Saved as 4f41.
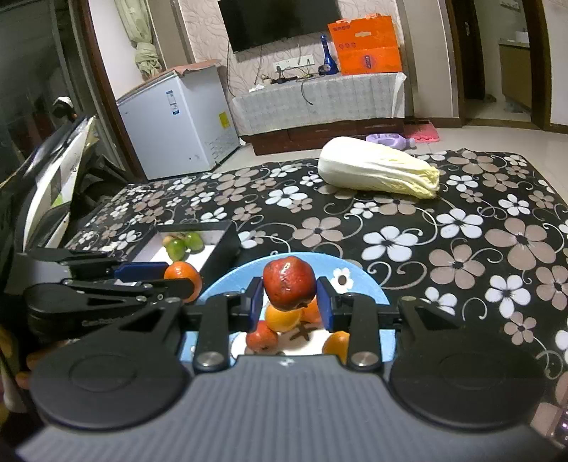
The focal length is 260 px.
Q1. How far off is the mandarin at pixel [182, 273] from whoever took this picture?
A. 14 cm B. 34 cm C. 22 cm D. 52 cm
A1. C.

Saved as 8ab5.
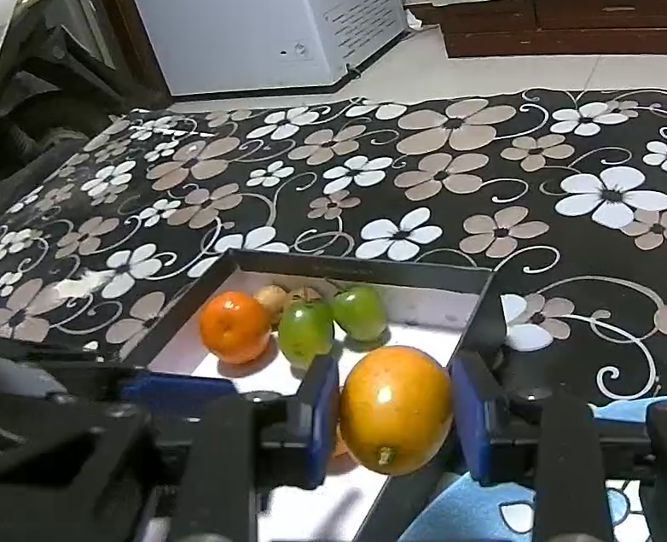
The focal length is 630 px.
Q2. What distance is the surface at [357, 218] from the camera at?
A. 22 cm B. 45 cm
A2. B.

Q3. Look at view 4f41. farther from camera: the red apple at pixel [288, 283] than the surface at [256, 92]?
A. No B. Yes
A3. A.

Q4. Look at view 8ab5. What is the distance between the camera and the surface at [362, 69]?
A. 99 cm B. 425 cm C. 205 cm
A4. C.

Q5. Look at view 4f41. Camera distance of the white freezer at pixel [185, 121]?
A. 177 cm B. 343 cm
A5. A.

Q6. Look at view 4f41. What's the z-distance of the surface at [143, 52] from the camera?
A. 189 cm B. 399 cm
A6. A.

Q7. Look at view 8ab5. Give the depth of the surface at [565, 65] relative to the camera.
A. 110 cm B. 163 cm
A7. B.

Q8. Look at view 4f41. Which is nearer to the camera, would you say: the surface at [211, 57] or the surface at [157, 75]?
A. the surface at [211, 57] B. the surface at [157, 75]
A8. B.

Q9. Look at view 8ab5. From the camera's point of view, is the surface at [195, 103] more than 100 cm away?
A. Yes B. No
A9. A.

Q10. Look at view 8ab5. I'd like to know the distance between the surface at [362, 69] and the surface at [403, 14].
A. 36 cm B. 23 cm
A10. A.

